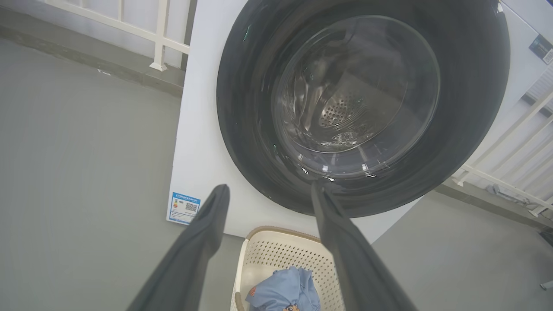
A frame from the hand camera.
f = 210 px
distance camera pixel [361, 47]
In inches, please. Answer in JSON.
Answer:
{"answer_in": 13.4}
dist pixel [370, 106] to pixel [400, 260] in inches? Answer in JSON.
Answer:
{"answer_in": 25.4}
Let me check the distance from pixel [423, 163] to pixel [108, 135]. In inches, please. Answer in JSON.
Answer:
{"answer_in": 35.7}
Next: pixel [423, 163] or pixel [400, 260], which is closer to the camera? Answer in JSON.
Answer:
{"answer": "pixel [423, 163]"}
Tell me how far into the scene pixel [108, 135] sits, measured from the camera. In inches, please. Answer in JSON.
Answer:
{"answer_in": 27.6}
Give the depth of pixel [471, 176] relative to the camera. In inches, please. Answer in JSON.
Answer:
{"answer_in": 59.7}
From the camera, how far is pixel [370, 106] in inches? Answer in JSON.
Answer:
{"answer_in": 16.4}
How far away from the viewer does pixel [282, 298] sit in inches? Answer in JSON.
Answer:
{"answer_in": 15.9}
